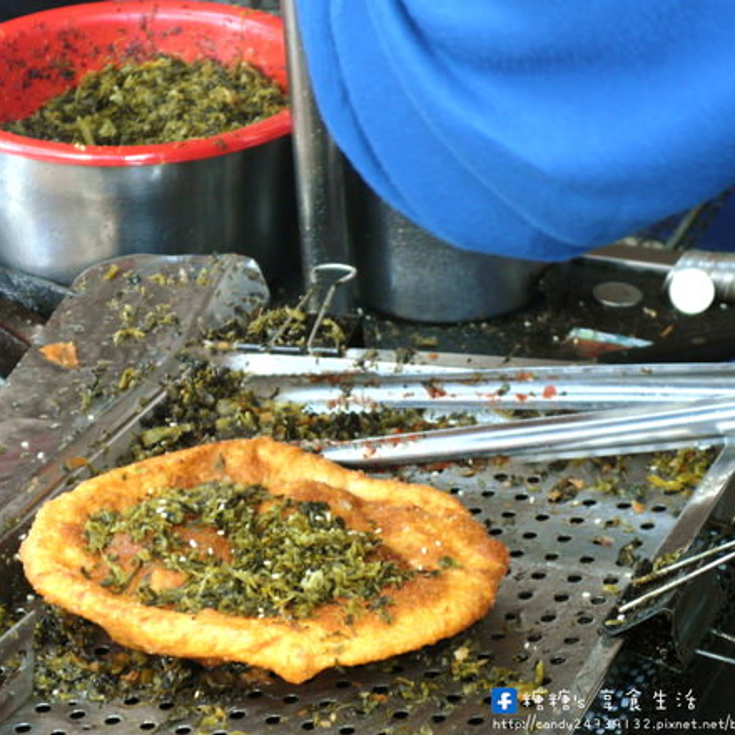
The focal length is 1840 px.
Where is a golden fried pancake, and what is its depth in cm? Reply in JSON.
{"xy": [264, 558], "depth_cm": 71.9}
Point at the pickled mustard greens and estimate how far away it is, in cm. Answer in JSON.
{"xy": [254, 550], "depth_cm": 72.4}
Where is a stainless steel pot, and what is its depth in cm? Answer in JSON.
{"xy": [129, 207], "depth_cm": 97.9}
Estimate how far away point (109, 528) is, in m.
0.735
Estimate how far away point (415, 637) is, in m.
0.684
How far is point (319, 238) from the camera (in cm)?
97.3
